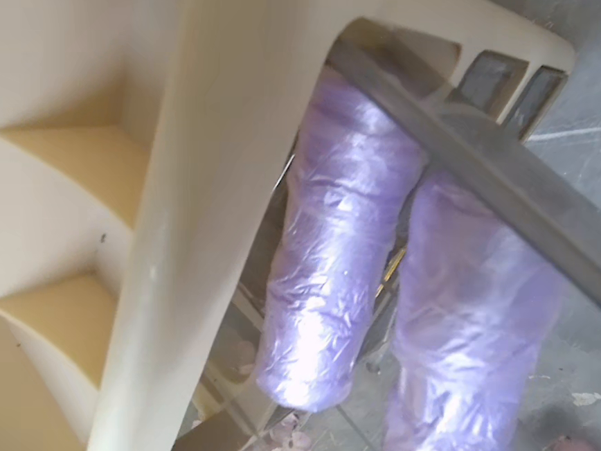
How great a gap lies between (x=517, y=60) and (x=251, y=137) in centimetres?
14.2

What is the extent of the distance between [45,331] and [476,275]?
0.120 metres

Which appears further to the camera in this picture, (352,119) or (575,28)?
(575,28)

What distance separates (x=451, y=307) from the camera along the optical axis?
117 millimetres

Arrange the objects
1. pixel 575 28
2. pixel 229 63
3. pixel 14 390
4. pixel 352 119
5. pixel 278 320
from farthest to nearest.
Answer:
pixel 575 28 > pixel 14 390 > pixel 278 320 > pixel 352 119 > pixel 229 63

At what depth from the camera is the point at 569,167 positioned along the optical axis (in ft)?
0.916

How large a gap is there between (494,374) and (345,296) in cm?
4.6

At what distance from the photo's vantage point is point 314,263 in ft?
0.464

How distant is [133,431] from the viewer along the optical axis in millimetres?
123

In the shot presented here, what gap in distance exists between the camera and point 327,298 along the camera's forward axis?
0.145 meters

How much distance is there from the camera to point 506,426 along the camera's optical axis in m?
0.127

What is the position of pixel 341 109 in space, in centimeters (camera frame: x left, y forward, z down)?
(-1.0, 12.3, -2.7)

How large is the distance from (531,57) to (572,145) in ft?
0.323

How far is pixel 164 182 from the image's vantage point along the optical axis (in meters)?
0.086

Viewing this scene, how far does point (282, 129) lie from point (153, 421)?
86mm

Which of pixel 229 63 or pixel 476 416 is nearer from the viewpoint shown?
pixel 229 63

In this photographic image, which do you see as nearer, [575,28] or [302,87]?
[302,87]

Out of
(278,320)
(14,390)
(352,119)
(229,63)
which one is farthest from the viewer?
(14,390)

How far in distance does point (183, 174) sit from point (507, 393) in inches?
3.78

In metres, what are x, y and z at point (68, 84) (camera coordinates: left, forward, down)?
(0.058, 0.114, -0.032)

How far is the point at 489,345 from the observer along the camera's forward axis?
117 millimetres

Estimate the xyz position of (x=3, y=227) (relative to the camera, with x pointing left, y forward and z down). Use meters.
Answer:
(0.080, 0.119, 0.001)

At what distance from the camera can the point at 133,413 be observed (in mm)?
117
